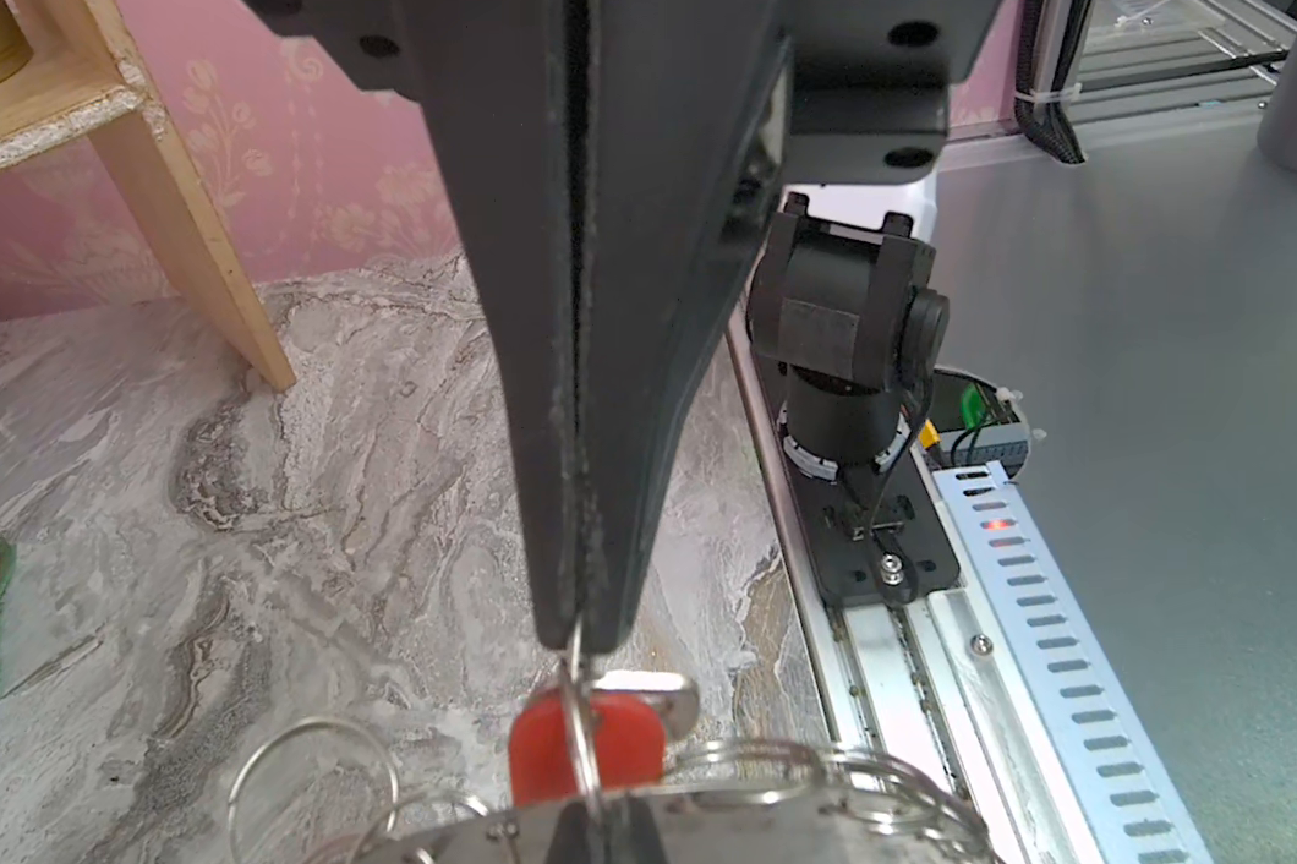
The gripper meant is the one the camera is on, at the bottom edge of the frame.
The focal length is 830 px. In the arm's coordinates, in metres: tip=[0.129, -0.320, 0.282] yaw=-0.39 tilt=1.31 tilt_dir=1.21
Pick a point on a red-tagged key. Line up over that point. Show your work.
Red-tagged key: pixel (627, 742)
Spot straight below the gripper: below the image
Gap right in the image ≈ 0.002 m
Gap up in the image ≈ 0.014 m
Image right, in the arm's axes = (cos(yaw), sin(yaw)) = (cos(-0.39), sin(-0.39)) = (0.925, -0.380)
Image up, in the arm's axes = (-sin(yaw), cos(yaw)) = (0.380, 0.925)
Move = gap right * image right + gap up * image up = 0.002 * (0.925, -0.380) + 0.014 * (0.380, 0.925) = (0.007, 0.012) m
Goal = tip + move = (0.129, -0.320) + (0.007, 0.012) = (0.136, -0.308) m
Length of the move = sqrt(0.007^2 + 0.012^2) = 0.014 m
Lined up before moving (within 0.02 m)? 0.014 < 0.02, so yes
